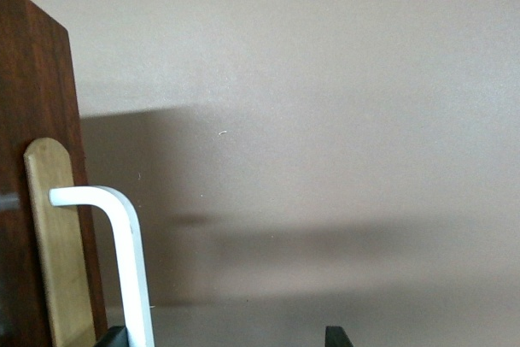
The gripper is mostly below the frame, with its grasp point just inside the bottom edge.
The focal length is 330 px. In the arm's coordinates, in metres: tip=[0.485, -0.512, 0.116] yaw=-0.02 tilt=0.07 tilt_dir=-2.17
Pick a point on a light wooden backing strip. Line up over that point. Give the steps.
Light wooden backing strip: at (57, 256)
Spot straight below the gripper: (243, 259)
Error right in the image ≈ -0.074 m
Error up in the image ≈ 0.045 m
Image right, in the arm's axes = (cos(yaw), sin(yaw)) = (cos(-0.02), sin(-0.02)) = (1.000, -0.020)
Image up, in the arm's axes = (-sin(yaw), cos(yaw)) = (0.020, 1.000)
Move = error right × image right + error up × image up = -0.074 × (1.000, -0.020) + 0.045 × (0.020, 1.000) = (-0.073, 0.046) m
New position = tip + move = (0.485, -0.512) + (-0.073, 0.046) = (0.412, -0.466) m
Distance to move = √((-0.073)² + 0.046²) = 0.086 m
Lined up before moving (within 0.02 m)? 0.086 ≥ 0.02, so no
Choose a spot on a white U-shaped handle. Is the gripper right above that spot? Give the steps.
White U-shaped handle: at (127, 282)
Spot straight below the gripper: (243, 259)
Error right in the image ≈ -0.041 m
Error up in the image ≈ 0.034 m, after correcting for the viewing angle (in raw pixels, the point is below the landing spot)
Image right, in the arm's axes = (cos(yaw), sin(yaw)) = (cos(-0.02), sin(-0.02)) = (1.000, -0.020)
Image up, in the arm's axes = (-sin(yaw), cos(yaw)) = (0.020, 1.000)
Move = error right × image right + error up × image up = -0.041 × (1.000, -0.020) + 0.034 × (0.020, 1.000) = (-0.040, 0.035) m
New position = tip + move = (0.485, -0.512) + (-0.040, 0.035) = (0.445, -0.477) m
Distance to move = √((-0.040)² + 0.035²) = 0.053 m
Lined up (within 0.02 m)? 0.053 ≥ 0.02, so no
